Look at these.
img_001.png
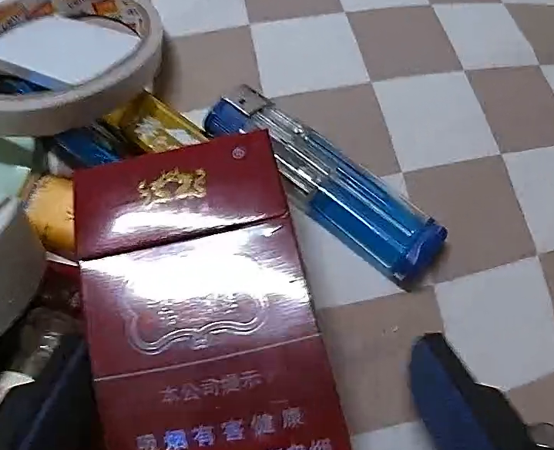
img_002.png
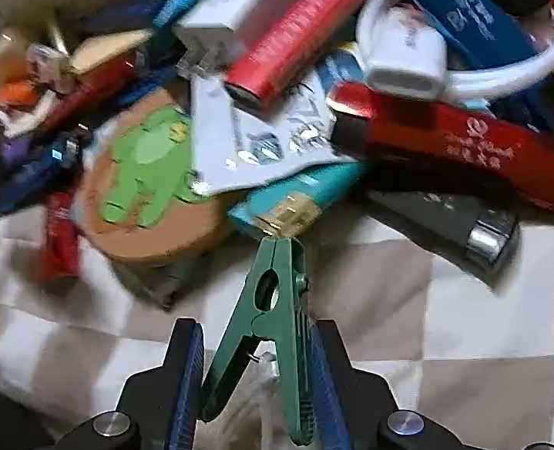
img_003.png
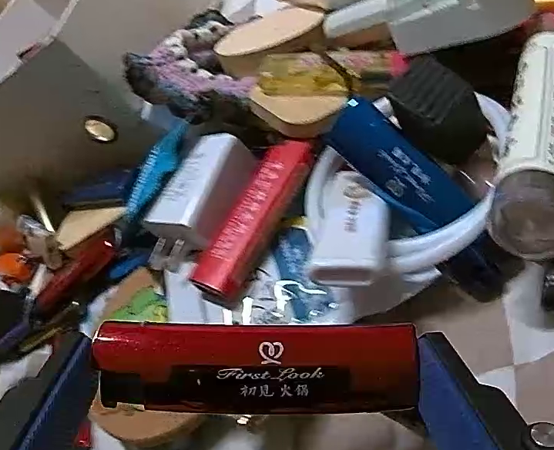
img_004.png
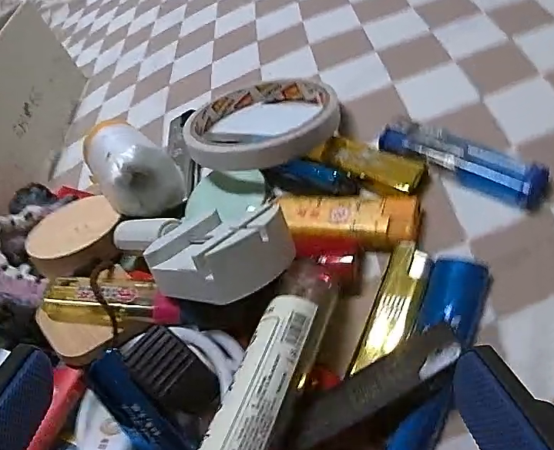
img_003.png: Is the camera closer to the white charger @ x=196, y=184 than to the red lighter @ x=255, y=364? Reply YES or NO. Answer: NO
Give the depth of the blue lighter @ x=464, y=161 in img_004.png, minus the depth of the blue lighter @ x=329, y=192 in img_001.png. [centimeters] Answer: 5.9 centimeters
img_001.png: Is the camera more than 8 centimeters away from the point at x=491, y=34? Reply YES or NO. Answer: YES
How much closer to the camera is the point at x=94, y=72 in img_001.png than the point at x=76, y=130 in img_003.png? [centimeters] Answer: 12.5 centimeters
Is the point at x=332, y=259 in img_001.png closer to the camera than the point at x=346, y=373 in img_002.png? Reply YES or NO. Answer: NO
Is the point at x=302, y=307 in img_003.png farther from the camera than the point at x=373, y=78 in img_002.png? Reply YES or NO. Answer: YES
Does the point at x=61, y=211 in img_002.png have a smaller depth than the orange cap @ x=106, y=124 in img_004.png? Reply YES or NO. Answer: YES
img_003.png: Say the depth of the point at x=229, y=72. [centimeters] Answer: about 25.0 centimeters
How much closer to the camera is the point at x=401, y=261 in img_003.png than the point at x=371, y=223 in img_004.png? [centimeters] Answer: 5.9 centimeters
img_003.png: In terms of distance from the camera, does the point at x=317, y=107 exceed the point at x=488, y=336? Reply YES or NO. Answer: YES
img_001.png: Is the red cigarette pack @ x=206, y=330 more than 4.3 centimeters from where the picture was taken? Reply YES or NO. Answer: YES
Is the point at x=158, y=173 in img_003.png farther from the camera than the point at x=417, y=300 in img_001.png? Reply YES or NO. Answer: YES
